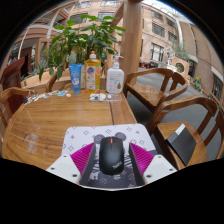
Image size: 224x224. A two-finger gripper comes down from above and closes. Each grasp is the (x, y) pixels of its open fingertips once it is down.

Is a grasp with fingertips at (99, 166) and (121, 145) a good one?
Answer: No

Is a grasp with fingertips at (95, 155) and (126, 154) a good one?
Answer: Yes

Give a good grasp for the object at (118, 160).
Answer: [[94, 155], [127, 154]]

